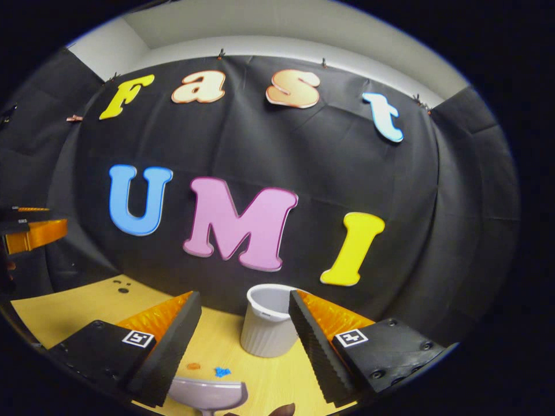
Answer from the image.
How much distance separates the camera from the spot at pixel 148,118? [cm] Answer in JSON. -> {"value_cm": 48.7}
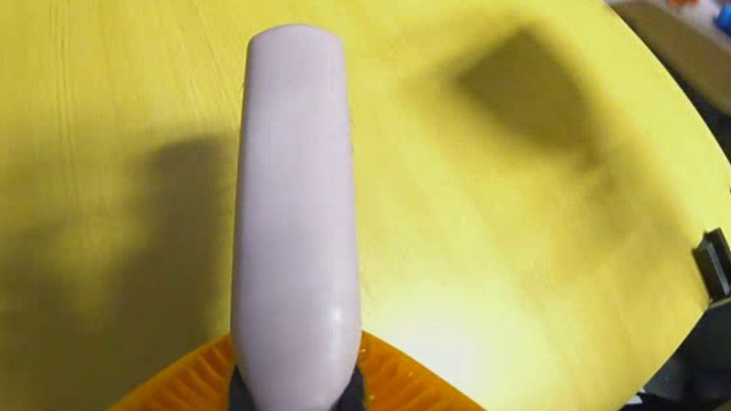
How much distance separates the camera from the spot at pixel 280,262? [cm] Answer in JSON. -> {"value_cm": 11.3}
